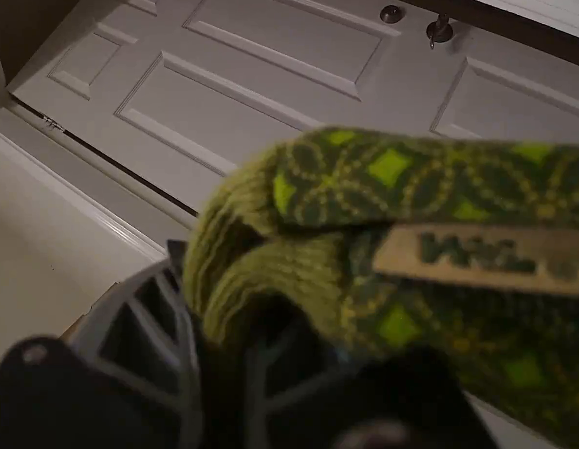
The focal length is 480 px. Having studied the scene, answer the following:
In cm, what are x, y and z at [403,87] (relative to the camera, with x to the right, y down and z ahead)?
(30.2, -34.3, 121.5)

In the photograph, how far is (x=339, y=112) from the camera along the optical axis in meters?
1.207

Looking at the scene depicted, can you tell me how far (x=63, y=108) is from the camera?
1.307m

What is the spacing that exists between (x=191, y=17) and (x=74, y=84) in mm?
418

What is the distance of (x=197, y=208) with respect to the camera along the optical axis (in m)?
1.174

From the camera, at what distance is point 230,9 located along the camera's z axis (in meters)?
1.337

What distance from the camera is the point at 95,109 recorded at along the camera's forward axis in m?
1.289

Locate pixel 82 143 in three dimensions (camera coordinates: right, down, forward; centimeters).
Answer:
(-59.2, -21.7, 128.8)

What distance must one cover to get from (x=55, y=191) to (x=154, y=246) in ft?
1.318

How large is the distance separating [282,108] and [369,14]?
1.280ft

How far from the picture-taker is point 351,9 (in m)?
1.306

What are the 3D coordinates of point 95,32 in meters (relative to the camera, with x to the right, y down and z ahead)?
(-0.608, -0.596, 1.366)

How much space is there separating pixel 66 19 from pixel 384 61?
3.413 feet

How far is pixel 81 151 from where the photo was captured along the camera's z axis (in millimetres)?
1289

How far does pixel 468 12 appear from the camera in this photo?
1270 mm

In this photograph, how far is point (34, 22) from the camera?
1.364 metres
